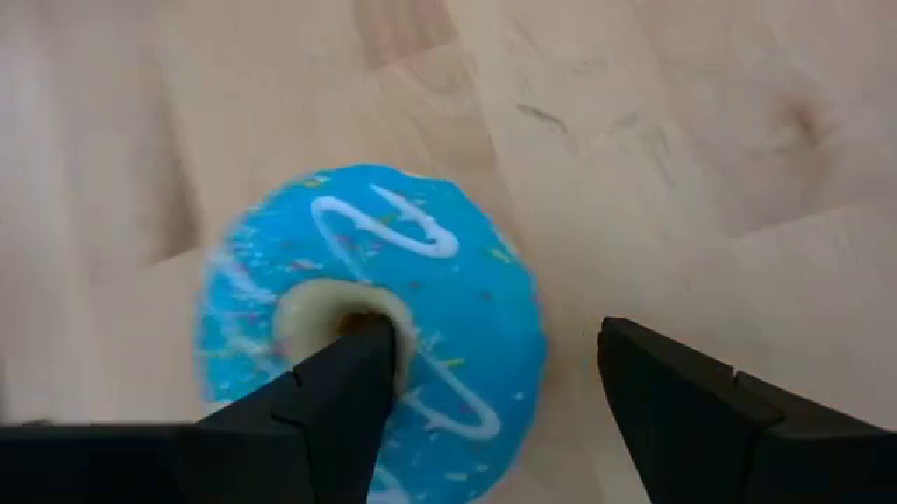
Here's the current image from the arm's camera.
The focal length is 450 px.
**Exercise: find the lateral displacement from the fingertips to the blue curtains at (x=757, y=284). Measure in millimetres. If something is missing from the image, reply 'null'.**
null

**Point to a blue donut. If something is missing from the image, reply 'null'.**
(x=470, y=315)

